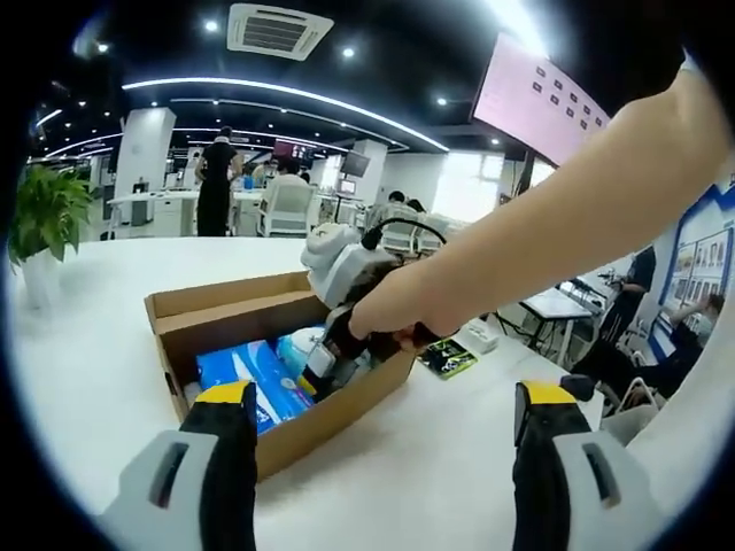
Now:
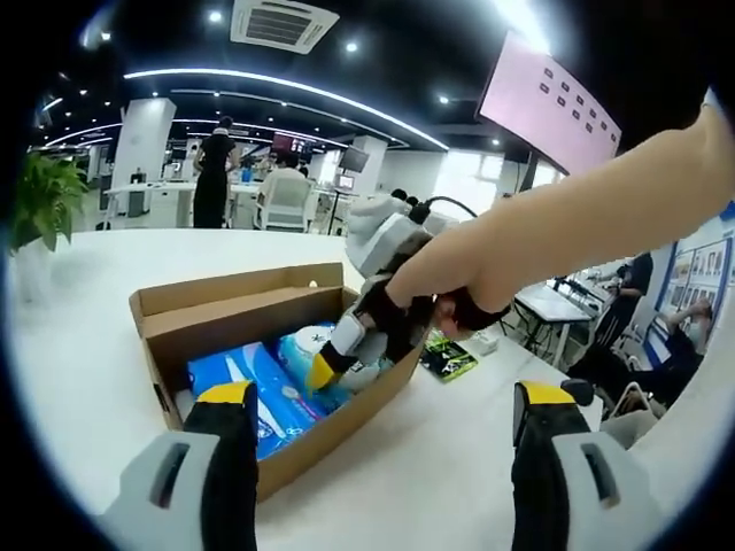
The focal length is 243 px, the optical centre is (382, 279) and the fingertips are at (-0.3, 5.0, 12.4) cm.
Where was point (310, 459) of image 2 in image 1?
[309, 446]
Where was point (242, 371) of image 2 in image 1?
[247, 365]
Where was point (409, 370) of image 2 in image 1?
[405, 367]
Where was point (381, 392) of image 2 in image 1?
[375, 387]
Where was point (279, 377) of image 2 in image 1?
[279, 370]
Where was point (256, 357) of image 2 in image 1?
[259, 353]
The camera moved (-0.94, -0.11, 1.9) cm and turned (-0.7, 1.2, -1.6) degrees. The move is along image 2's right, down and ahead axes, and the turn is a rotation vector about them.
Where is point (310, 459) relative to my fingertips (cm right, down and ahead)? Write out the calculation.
Same point in image 1: (309, 446)
Lens distortion: too large to triangulate
Estimated depth ~ 16.1 cm
Right of the camera ~ -6.2 cm
Down from the camera ~ 15.7 cm
From the fingertips = (right, down, depth) - fingertips = (-6.2, 15.7, 16.1) - (-0.3, 5.0, 12.4) = (-5.9, 10.7, 3.7) cm
Between the fingers? no
